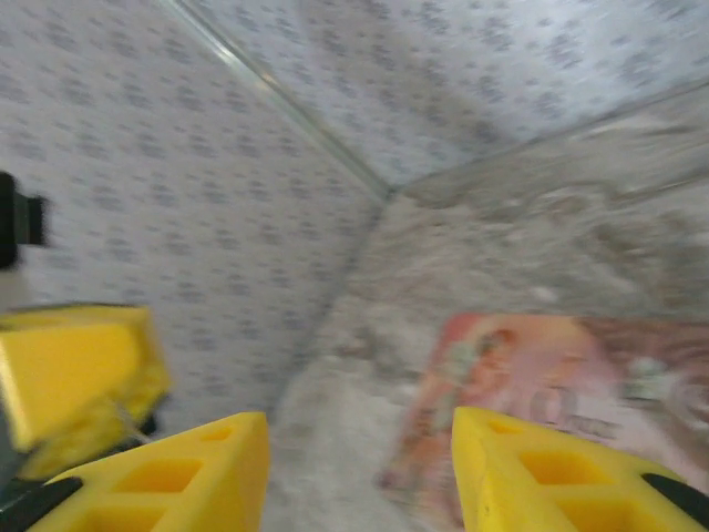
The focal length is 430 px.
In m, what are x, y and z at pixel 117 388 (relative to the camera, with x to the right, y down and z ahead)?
(-0.068, 0.035, 0.122)

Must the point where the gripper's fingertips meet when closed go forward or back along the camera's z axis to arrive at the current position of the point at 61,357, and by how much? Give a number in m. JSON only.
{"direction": "forward", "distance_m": 0.023}

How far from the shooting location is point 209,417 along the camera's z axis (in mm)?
751

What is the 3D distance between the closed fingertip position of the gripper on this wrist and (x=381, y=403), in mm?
483

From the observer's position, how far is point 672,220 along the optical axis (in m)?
0.401

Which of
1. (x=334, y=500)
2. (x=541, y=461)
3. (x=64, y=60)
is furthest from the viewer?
(x=64, y=60)

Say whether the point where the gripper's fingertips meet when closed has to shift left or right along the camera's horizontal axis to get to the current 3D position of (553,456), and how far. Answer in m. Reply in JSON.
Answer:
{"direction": "right", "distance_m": 0.032}

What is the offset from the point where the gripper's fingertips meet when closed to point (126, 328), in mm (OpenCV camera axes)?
(-68, -17, 31)

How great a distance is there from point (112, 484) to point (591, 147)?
61.0 cm

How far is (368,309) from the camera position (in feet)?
2.351

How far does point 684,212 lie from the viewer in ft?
1.303

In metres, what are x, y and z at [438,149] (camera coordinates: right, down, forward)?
(0.141, -0.202, 0.752)

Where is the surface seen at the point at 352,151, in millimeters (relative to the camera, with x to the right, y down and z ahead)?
(-8, -236, 897)

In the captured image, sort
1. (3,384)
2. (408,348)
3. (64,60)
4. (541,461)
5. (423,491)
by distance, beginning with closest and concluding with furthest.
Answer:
(541,461)
(3,384)
(423,491)
(408,348)
(64,60)

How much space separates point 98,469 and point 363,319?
25.35 inches

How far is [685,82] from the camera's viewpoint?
1.491 feet

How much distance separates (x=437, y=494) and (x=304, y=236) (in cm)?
61.3

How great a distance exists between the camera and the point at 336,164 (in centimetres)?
91.2

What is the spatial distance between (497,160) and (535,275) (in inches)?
10.53

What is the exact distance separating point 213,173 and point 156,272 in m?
0.200

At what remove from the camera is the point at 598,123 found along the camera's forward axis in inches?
21.85

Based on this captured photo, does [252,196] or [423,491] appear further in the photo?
[252,196]

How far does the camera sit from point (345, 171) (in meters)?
0.921

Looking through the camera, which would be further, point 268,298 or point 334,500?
point 268,298

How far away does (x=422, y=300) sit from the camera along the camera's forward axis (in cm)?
61.8

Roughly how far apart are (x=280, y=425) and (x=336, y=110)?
571mm
